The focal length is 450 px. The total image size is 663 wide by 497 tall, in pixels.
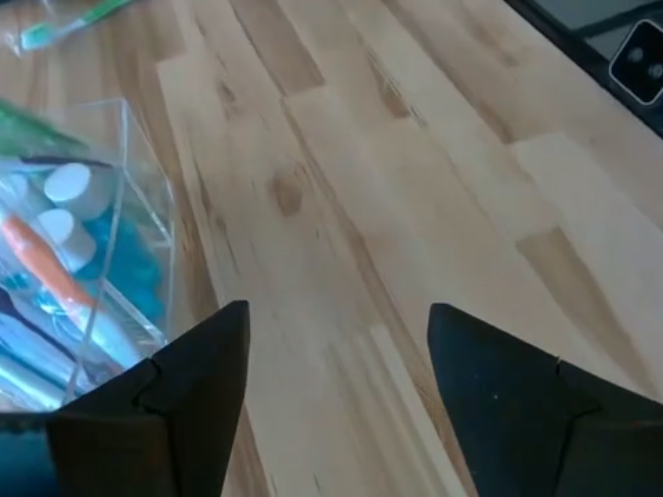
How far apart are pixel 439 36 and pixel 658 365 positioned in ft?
0.989

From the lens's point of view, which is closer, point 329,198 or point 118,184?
point 118,184

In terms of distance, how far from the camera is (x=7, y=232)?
18.2cm

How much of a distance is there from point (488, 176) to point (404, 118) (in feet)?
0.264

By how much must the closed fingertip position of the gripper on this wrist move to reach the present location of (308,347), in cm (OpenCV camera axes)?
(-1.6, 3.7, 14.6)

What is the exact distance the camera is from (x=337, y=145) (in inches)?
13.26

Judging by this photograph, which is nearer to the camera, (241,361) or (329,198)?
(241,361)

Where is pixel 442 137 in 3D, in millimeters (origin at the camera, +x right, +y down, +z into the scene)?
(81, -82, 335)

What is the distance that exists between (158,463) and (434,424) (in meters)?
0.201

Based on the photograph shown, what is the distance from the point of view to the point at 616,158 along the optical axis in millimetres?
314

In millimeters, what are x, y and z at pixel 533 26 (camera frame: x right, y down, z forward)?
(173, -190, 394)

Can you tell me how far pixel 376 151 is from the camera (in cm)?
33.2

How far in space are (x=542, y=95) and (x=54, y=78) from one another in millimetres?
431

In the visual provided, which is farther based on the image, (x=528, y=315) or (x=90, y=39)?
(x=90, y=39)

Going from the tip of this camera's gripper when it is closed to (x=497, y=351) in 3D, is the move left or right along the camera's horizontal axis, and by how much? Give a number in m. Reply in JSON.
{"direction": "right", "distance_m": 0.026}

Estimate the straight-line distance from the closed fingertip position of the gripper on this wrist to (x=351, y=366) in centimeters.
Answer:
14.6

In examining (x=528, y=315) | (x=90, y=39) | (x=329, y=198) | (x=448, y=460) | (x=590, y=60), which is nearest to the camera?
(x=448, y=460)

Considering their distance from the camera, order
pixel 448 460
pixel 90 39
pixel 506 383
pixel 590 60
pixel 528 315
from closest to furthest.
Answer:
1. pixel 506 383
2. pixel 448 460
3. pixel 528 315
4. pixel 590 60
5. pixel 90 39

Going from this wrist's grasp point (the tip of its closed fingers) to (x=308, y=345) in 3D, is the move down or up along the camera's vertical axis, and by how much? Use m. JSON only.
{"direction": "down", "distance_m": 0.036}

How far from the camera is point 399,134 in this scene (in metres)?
0.339

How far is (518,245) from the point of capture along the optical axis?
28.2cm

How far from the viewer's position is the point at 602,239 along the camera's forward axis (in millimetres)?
281

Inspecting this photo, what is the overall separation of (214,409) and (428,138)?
29.6 cm

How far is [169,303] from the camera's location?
0.274 m

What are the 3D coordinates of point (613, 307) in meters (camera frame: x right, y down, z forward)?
(0.157, 0.033, 0.257)

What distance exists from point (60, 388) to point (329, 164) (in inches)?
8.62

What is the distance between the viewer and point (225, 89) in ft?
1.253
